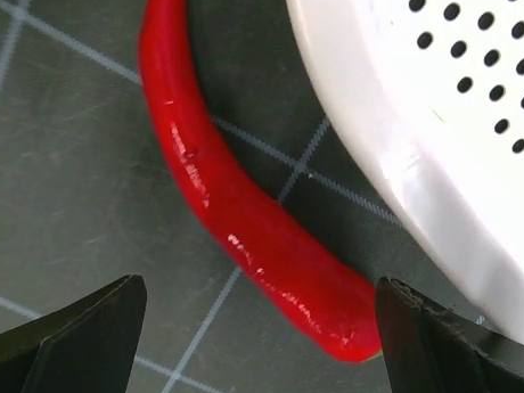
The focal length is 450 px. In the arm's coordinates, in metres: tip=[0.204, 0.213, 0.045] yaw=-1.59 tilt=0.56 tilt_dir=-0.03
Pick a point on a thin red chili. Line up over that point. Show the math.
Thin red chili: at (321, 295)
Going straight down, the gripper lands at: (258, 275)
Offset right in the picture ≈ 0.022 m
Offset up in the picture ≈ -0.007 m
Picture right, in the arm's axes = (cos(yaw), sin(yaw)) = (cos(-1.59), sin(-1.59)) = (-0.019, -1.000)
Picture up, in the arm's axes = (-sin(yaw), cos(yaw)) = (1.000, -0.019)
Move = offset right × picture right + offset up × picture up = 0.022 × (-0.019, -1.000) + (-0.007) × (1.000, -0.019) = (-0.007, -0.022) m
New position = tip + move = (0.204, 0.213) + (-0.007, -0.022) = (0.197, 0.191) m
Distance to move = √((-0.007)² + (-0.022)²) = 0.023 m
Lined up to begin with (within 0.02 m)? 0.023 ≥ 0.02, so no
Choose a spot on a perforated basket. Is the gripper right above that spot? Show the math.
Perforated basket: at (471, 80)
Going straight down, the gripper lands at: (258, 275)
Offset right in the picture ≈ 0.074 m
Offset up in the picture ≈ 0.067 m
Picture right, in the arm's axes = (cos(yaw), sin(yaw)) = (cos(-1.59), sin(-1.59)) = (-0.019, -1.000)
Picture up, in the arm's axes = (-sin(yaw), cos(yaw)) = (1.000, -0.019)
Move = offset right × picture right + offset up × picture up = 0.074 × (-0.019, -1.000) + 0.067 × (1.000, -0.019) = (0.066, -0.075) m
New position = tip + move = (0.204, 0.213) + (0.066, -0.075) = (0.270, 0.138) m
Distance to move = √(0.066² + (-0.075)²) = 0.100 m
Lined up (within 0.02 m)? 0.100 ≥ 0.02, so no
